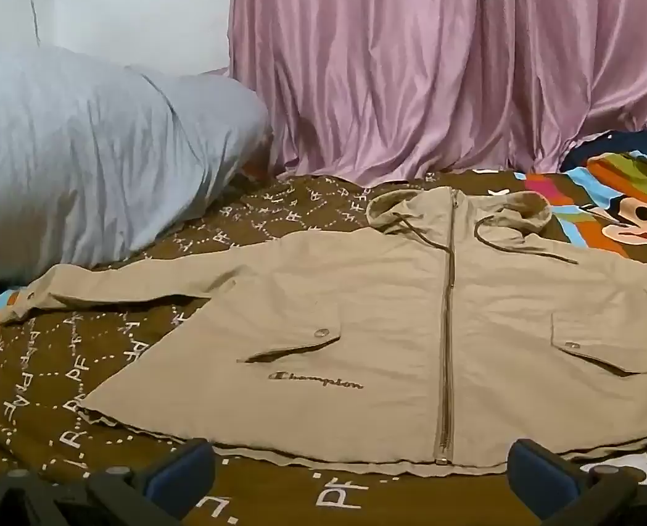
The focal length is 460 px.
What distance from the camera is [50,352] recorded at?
18.41 inches

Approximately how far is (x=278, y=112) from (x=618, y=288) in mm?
1230

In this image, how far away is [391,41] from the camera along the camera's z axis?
1.187m

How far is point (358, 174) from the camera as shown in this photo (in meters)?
1.149

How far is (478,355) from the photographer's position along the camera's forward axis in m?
0.377

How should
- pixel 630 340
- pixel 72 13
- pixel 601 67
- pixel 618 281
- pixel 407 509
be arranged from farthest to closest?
pixel 72 13
pixel 601 67
pixel 618 281
pixel 630 340
pixel 407 509

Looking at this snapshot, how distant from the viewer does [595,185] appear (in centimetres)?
100.7

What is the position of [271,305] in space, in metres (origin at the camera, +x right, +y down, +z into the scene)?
(-0.059, 0.048, 0.522)

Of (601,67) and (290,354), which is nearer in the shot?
(290,354)

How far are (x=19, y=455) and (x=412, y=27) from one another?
51.80 inches

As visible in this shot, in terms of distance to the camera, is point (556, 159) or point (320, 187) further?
point (556, 159)

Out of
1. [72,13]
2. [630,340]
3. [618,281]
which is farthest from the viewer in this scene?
[72,13]

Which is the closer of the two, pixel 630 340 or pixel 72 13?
pixel 630 340

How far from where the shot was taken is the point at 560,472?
0.087m

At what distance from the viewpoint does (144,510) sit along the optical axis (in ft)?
0.231

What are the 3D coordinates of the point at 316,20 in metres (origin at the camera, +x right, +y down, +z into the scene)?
(-0.035, -0.768, 1.297)

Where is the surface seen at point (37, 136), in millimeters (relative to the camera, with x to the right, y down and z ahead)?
(-497, -238, 663)

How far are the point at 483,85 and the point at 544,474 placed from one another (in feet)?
4.770

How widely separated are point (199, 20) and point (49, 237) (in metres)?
1.134

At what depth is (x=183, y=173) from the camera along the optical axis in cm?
92.6

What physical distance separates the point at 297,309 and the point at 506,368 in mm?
248

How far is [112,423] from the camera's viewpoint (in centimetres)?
32.4
